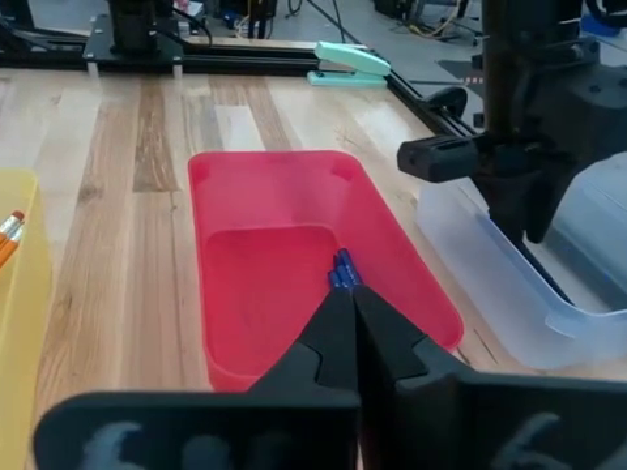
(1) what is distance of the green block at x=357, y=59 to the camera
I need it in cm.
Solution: 61.0
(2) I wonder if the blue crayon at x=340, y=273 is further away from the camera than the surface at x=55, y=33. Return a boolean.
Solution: False
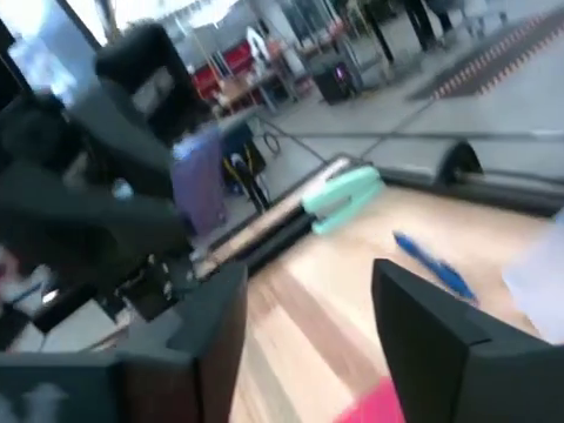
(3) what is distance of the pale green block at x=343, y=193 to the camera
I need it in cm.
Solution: 53.1
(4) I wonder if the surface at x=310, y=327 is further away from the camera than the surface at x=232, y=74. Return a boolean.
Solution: False
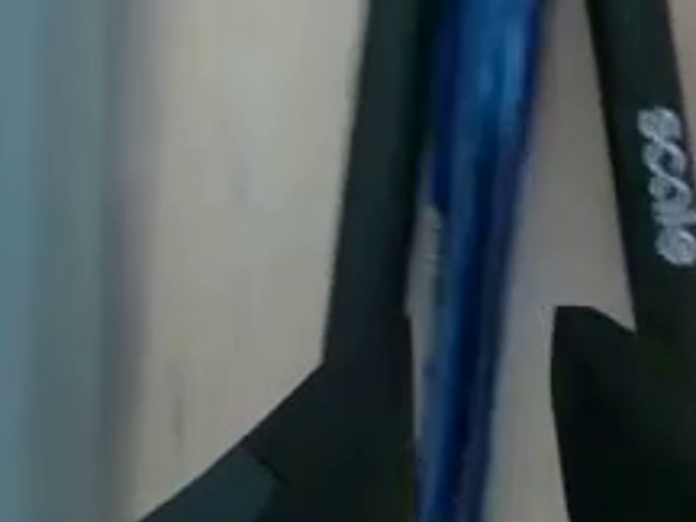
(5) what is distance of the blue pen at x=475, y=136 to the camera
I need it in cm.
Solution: 12.0
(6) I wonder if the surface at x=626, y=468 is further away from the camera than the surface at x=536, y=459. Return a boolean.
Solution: False
